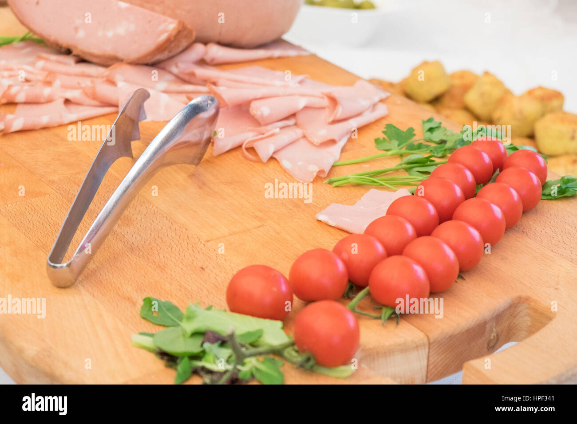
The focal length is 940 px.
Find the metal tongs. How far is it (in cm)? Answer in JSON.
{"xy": [150, 161], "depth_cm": 58.6}
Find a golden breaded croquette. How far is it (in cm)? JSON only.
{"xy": [517, 114], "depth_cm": 84.8}
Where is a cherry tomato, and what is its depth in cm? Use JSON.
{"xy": [327, 333], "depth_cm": 49.3}
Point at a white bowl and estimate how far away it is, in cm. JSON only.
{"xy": [336, 25], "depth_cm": 107.9}
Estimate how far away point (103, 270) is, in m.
0.571
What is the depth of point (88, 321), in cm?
53.5
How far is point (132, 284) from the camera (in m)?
0.562
